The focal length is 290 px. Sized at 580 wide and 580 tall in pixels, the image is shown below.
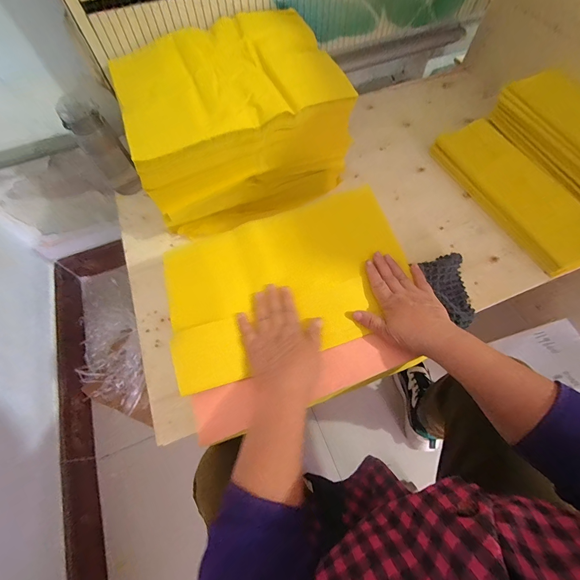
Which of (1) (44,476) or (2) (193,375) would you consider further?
(1) (44,476)

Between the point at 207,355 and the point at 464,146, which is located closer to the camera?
the point at 207,355

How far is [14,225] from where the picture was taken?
0.803 meters

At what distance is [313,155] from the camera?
1.782 feet

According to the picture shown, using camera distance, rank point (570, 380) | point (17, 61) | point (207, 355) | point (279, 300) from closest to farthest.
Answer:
point (207, 355), point (279, 300), point (17, 61), point (570, 380)

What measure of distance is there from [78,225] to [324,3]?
0.869 m

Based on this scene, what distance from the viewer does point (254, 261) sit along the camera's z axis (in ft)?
1.434

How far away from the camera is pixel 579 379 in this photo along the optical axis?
69.4 cm

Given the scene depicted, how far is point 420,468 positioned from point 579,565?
2.189 feet

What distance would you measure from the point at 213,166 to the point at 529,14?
0.815 meters

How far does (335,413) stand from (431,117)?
0.821m

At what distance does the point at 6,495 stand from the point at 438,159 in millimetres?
1096

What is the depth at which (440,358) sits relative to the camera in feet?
1.135

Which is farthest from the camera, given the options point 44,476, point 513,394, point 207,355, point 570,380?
point 570,380

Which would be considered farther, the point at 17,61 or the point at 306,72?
the point at 17,61

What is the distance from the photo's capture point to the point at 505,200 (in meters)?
0.551

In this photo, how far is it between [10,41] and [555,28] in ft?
3.625

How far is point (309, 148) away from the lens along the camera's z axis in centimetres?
52.4

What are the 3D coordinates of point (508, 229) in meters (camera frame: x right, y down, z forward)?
(0.417, -0.115, 0.552)

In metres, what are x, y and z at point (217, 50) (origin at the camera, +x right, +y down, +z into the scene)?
(-0.124, -0.409, 0.494)

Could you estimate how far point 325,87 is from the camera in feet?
1.498

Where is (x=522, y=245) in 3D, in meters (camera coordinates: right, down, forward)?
(0.435, -0.084, 0.541)

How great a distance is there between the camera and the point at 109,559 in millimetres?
706
